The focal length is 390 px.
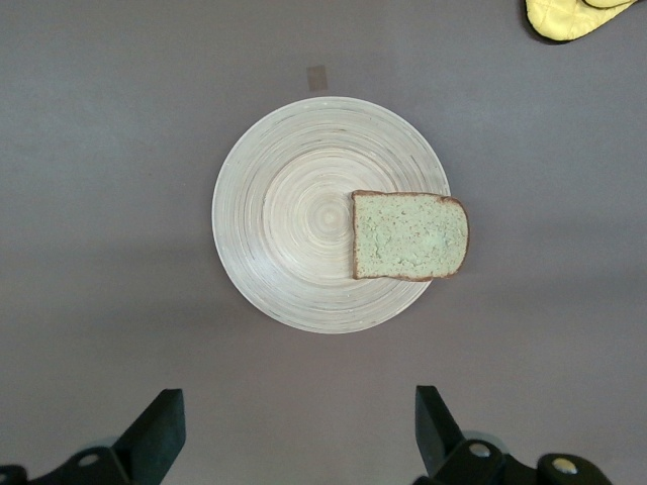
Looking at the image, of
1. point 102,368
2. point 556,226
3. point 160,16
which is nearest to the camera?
point 160,16

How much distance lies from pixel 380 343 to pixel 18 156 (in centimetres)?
55.2

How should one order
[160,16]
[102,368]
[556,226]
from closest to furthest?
[160,16], [556,226], [102,368]

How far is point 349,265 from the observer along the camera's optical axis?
53.3 cm

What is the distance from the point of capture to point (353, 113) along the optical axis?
0.474 metres

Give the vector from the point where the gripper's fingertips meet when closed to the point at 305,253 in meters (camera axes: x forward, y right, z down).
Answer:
(0.367, -0.018, -0.054)

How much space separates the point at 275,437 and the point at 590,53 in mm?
684

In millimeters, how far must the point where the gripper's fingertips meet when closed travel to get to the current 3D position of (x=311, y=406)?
459

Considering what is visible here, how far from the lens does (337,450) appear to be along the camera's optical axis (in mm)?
601

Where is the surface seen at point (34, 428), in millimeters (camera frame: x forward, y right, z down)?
(589, -441, 276)

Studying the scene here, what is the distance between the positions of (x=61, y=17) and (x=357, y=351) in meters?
0.580

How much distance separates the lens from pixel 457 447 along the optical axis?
109mm

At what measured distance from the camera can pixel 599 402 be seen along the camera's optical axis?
0.586 m

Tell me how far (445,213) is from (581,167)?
21.5 centimetres

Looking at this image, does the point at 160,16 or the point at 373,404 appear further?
the point at 373,404

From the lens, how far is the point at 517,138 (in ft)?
1.681

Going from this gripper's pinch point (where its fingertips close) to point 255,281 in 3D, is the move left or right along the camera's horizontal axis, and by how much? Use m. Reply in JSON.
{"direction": "left", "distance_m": 0.084}

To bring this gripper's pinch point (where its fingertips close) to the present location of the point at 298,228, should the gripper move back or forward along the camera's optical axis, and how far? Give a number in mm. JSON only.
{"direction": "forward", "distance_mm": 362}

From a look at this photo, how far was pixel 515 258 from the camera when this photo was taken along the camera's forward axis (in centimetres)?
54.4

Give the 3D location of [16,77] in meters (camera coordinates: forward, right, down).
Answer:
(0.493, -0.392, -0.215)

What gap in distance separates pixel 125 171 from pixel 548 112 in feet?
1.839

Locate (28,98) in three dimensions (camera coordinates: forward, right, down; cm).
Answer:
(49.8, -38.2, -19.0)

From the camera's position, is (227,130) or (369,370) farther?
(369,370)

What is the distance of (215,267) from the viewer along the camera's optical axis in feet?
1.797

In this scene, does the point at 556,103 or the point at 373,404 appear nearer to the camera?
the point at 556,103

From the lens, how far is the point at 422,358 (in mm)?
573

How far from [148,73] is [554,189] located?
554 millimetres
